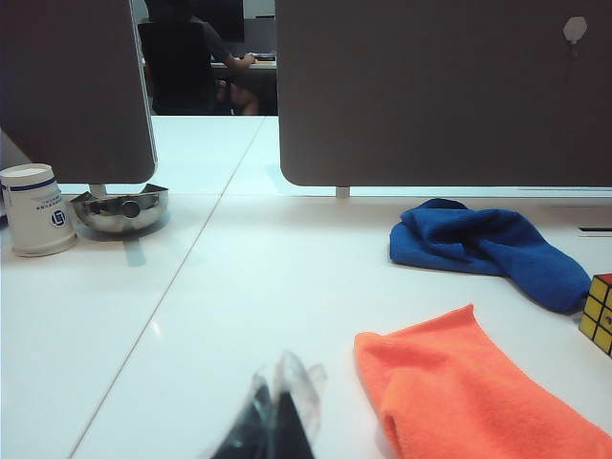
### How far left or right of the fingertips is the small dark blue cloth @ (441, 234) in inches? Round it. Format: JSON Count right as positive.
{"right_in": 6}

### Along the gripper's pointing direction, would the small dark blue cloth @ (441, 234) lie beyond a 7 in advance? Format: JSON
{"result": true}

